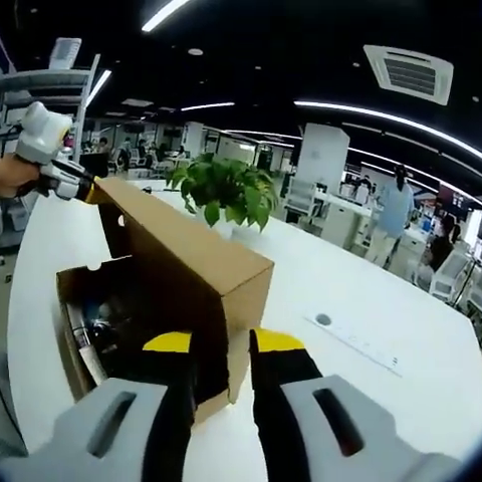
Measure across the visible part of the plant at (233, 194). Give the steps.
Real size: about 38.6 cm
Opposite edges: (167, 180), (276, 204)
Size in the image = sqrt((276 - 167)^2 + (204 - 180)^2) = 112 px
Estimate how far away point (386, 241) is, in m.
2.039
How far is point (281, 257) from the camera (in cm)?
70.3
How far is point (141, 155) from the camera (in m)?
5.395
